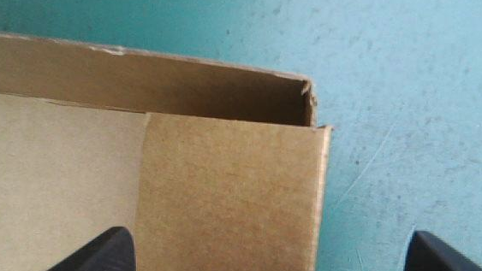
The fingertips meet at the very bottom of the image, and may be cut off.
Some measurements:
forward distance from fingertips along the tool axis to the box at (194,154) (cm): 6
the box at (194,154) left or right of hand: left
